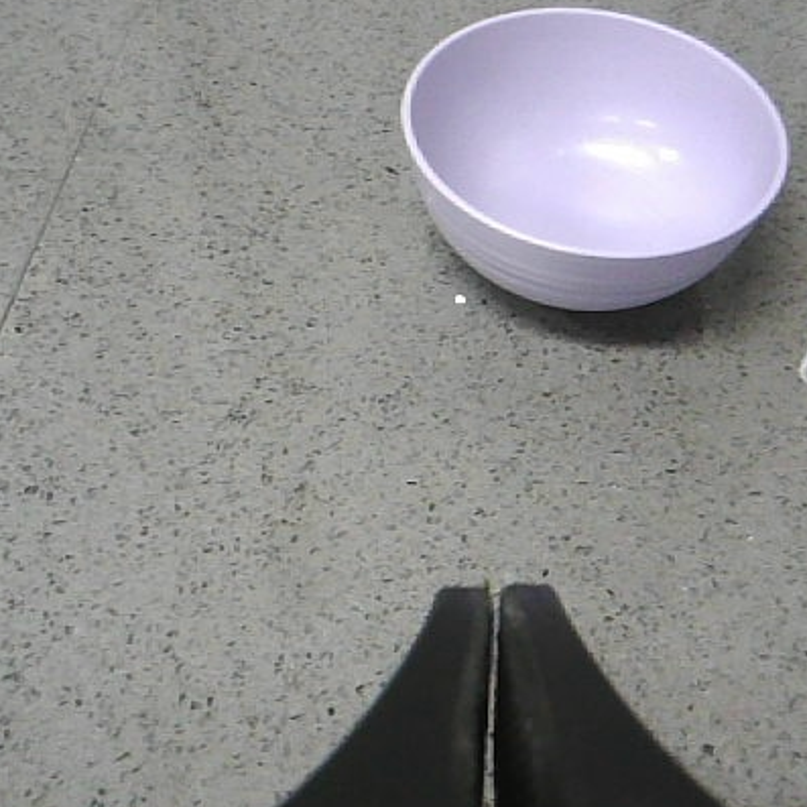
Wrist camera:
> How far is it, along the gripper's heading, from the fingertips to the lavender-purple bowl at x=596, y=153?
I'd say 31.4 cm.
> Should you shift left or right to be lined up with the lavender-purple bowl at x=596, y=153?
For the lavender-purple bowl at x=596, y=153, it's right.
> Compute the up-down displacement of the lavender-purple bowl at x=596, y=153 from the gripper's pointing axis in the tool frame.
A correction of 2.1 cm up.
